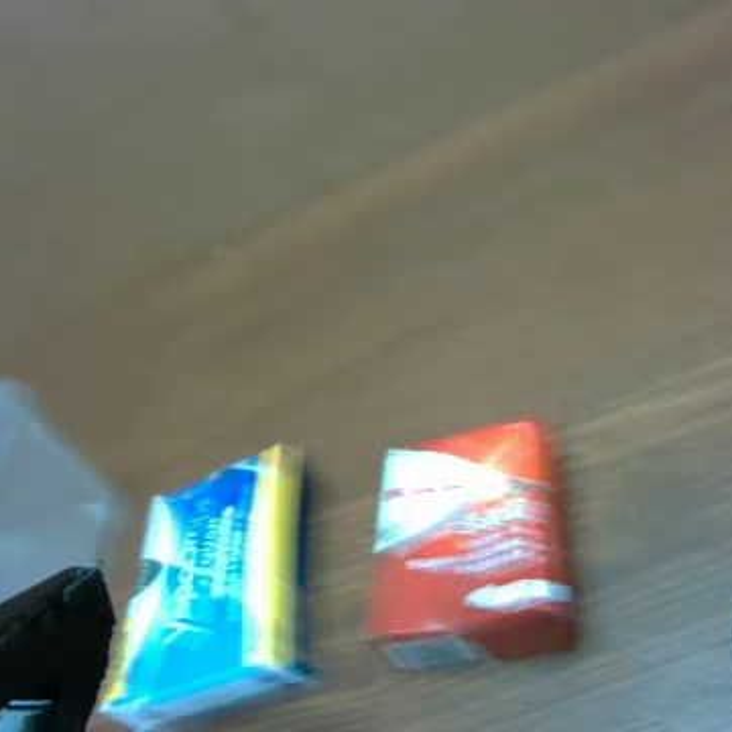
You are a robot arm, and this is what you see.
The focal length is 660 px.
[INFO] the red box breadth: 0.076m.
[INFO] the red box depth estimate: 0.234m.
